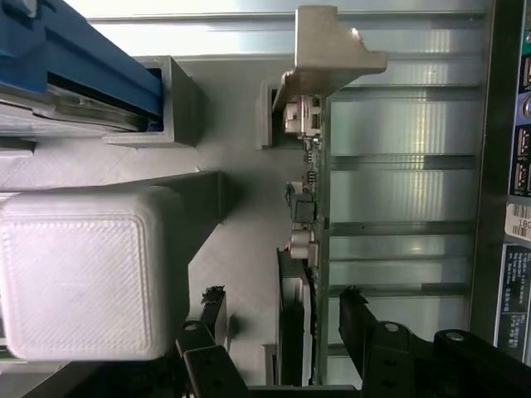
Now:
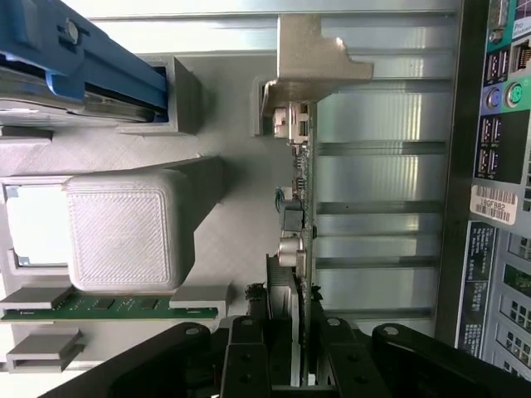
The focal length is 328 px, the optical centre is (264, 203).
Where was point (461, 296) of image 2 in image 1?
[496, 329]
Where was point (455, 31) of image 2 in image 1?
[485, 32]
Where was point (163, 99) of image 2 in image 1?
[157, 104]
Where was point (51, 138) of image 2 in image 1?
[33, 150]
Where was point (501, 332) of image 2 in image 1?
out of view
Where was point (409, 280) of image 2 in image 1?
[434, 310]
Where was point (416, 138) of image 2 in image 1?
[441, 152]
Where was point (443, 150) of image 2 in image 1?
[472, 165]
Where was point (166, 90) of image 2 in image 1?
[161, 95]
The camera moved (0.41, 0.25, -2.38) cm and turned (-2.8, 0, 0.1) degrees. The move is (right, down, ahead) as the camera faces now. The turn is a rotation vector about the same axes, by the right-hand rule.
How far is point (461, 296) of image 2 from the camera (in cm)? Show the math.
In image 1: (496, 329)
Lens distortion: small
Corrected for the turn = (496, 329) rotated by (2.8, 0, -0.1) degrees = (492, 311)
Shift in x = 492 - 461 = 31 px
Pixels from centre = 492 - 264 = 228 px
Depth = (focal length × move right - pixels from centre × move ahead) / shift = (328 × 0.41 - 228 × (-2.38)) / 31 = (134.48 - (-542.64)) / 31 = 677.12 / 31 = 21.8 cm
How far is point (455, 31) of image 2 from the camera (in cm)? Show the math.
In image 1: (485, 32)
Lens distortion: small
Corrected for the turn = (485, 32) rotated by (2.8, 0, -0.1) degrees = (491, 11)
Shift in x = 491 - 455 = 36 px
Pixels from centre = 491 - 264 = 227 px
Depth = (focal length × move right - pixels from centre × move ahead) / shift = (328 × 0.41 - 227 × (-2.38)) / 36 = (134.48 - (-540.26)) / 36 = 674.74 / 36 = 18.7 cm
